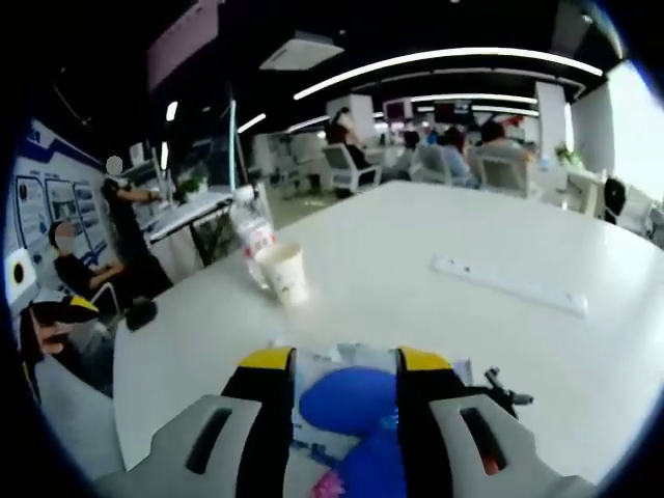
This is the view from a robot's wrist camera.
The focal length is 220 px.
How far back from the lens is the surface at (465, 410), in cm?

5.4 cm

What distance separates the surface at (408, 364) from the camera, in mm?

92 mm

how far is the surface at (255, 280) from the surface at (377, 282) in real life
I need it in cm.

23.3 cm

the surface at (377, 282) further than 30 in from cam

nope

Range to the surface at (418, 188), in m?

0.838 m

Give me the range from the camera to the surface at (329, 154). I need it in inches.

87.8 in

